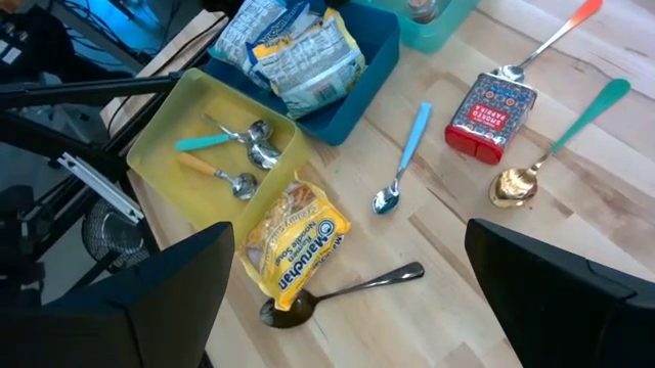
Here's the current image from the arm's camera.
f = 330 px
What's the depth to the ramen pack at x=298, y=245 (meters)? 0.394 m
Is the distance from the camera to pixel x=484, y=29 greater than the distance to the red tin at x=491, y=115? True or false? true
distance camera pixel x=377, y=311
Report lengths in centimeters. 38.3 cm
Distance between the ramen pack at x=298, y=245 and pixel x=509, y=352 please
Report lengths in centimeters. 24.3 cm
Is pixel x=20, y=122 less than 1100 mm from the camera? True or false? true
